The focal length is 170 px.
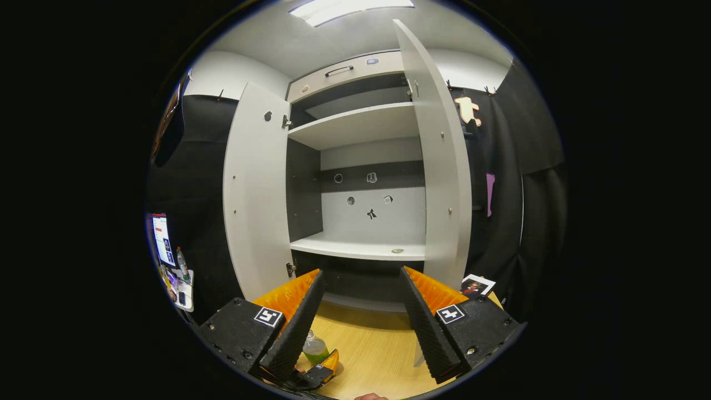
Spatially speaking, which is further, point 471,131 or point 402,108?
point 471,131

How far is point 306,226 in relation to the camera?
0.697 metres

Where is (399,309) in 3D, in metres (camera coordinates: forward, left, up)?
(0.437, -0.138, -0.350)

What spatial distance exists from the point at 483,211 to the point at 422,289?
2.966 ft

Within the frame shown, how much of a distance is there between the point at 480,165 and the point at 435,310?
37.39 inches

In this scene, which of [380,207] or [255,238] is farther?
[380,207]

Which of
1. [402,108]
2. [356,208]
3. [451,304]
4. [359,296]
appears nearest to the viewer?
[451,304]

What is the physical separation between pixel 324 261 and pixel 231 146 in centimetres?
70.5

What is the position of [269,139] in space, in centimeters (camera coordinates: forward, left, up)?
(44.7, 28.9, 28.0)

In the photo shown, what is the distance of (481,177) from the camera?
693mm

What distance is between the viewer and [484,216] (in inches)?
28.53

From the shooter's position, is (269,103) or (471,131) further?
(471,131)

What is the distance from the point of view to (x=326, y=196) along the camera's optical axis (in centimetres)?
81.2

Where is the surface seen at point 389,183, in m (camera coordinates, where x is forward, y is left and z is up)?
(0.689, -0.141, 0.141)

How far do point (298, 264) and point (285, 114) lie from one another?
0.681m

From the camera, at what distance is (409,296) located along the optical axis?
11.2cm

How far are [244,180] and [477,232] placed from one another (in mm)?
1098

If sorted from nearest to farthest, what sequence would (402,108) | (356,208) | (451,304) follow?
(451,304) < (402,108) < (356,208)

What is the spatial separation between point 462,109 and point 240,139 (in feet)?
3.657

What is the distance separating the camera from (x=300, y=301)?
0.096m

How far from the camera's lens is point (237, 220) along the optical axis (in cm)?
37.4

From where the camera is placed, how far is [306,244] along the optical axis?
58.8 cm

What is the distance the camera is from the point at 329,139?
60.6cm
